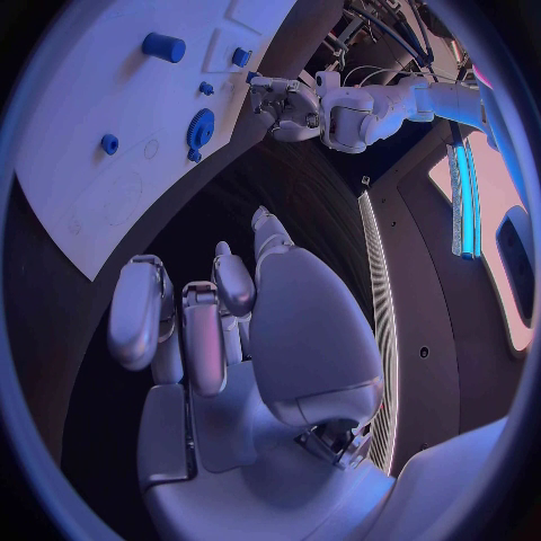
**Question:** point (157, 161) vs point (229, 107), which is further away
**Answer:** point (229, 107)

**Question:** What's farther from the viewpoint: point (165, 144) or point (160, 180)?
**Answer:** point (160, 180)

**Question:** Estimate the camera's range to point (216, 123).
**Answer:** 246 mm

